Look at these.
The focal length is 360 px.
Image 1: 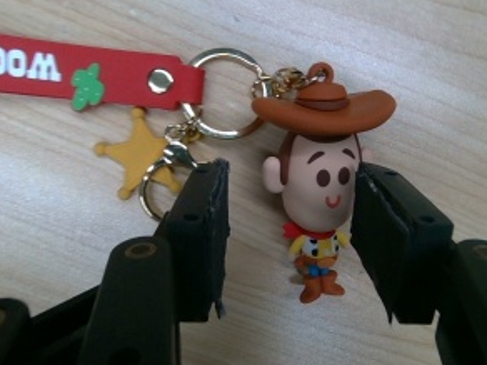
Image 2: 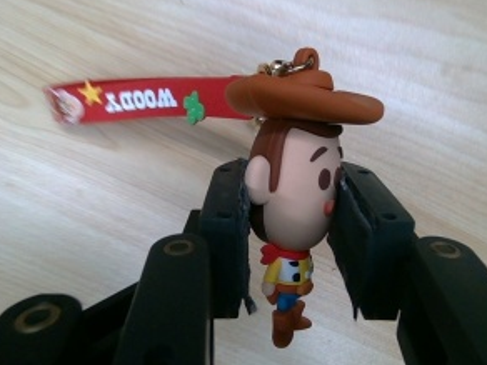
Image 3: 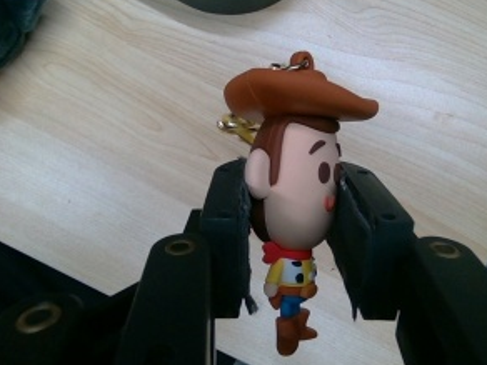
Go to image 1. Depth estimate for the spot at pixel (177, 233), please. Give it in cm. 7.2
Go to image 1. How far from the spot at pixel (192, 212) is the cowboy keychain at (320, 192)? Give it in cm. 3.3
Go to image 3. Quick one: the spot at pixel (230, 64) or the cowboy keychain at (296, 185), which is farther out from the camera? spot at pixel (230, 64)
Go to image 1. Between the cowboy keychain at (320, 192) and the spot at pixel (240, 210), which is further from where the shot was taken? spot at pixel (240, 210)
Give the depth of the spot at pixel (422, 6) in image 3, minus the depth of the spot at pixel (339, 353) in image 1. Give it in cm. 13.9
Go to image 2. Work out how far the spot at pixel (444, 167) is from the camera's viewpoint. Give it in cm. 18.5
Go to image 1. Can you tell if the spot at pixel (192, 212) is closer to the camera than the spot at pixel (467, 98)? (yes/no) Yes
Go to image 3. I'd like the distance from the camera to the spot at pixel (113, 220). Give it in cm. 28.7
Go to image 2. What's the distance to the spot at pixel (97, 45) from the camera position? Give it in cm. 18.2
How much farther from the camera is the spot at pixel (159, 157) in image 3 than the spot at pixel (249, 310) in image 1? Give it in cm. 15.5
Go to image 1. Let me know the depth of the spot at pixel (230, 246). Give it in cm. 12.6
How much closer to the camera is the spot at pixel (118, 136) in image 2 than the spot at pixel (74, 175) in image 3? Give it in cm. 10.3
